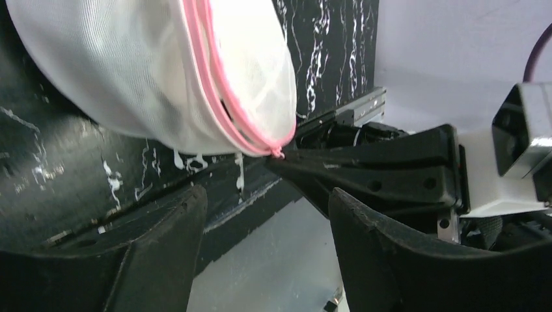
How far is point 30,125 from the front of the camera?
18.7 cm

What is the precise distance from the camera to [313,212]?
1.805 feet

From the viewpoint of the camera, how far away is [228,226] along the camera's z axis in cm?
36.4

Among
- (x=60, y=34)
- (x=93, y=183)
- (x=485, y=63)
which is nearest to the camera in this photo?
(x=60, y=34)

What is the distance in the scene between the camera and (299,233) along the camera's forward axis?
0.527m

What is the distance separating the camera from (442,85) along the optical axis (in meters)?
0.614

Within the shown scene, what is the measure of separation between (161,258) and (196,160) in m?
0.222

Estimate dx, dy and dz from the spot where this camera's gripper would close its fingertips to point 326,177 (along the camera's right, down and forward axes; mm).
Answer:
(42, -4, 50)

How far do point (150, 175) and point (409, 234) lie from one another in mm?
239

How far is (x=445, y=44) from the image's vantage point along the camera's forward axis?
583mm

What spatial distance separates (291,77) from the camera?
0.701 ft

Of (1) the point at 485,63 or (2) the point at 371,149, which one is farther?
(1) the point at 485,63

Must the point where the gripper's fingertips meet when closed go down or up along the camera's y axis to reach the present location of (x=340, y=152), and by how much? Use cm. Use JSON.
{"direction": "up", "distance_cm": 2.2}

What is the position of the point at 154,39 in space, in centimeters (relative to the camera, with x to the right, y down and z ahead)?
(-6.1, -6.2, 14.6)

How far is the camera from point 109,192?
9.36 inches

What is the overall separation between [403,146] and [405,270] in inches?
5.58

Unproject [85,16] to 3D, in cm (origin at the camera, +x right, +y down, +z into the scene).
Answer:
(-9.1, -7.0, 13.6)

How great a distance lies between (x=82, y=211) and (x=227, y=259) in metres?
0.203

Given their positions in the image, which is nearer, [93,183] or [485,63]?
[93,183]

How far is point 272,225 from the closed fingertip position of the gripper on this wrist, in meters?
0.310

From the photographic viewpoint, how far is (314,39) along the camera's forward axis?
0.431m

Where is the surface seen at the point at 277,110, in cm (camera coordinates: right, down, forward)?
(0.5, -3.5, 20.1)

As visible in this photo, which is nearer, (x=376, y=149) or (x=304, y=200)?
(x=376, y=149)

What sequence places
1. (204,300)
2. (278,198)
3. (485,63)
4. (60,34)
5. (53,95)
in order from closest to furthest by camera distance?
(60,34)
(53,95)
(204,300)
(278,198)
(485,63)

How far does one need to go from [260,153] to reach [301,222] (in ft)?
1.169

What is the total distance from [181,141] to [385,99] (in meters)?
0.641

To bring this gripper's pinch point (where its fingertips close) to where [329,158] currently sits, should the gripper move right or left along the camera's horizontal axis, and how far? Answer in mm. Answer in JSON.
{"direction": "right", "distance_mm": 44}
